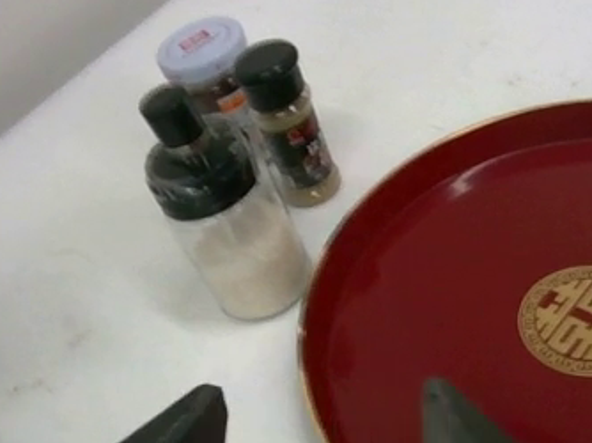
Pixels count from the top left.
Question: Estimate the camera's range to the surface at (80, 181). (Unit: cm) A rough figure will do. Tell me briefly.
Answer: The surface at (80, 181) is at a depth of 59cm.

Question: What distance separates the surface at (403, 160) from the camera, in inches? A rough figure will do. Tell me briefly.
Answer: The distance from the camera to the surface at (403, 160) is 19in.

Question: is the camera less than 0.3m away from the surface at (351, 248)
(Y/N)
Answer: N.

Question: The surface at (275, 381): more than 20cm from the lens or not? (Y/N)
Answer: Y.

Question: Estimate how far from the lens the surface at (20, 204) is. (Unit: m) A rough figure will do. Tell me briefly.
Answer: The range from the camera to the surface at (20, 204) is 0.60m.

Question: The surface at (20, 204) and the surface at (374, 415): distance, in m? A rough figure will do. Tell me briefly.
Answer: The vector from the surface at (20, 204) to the surface at (374, 415) has a length of 0.38m.

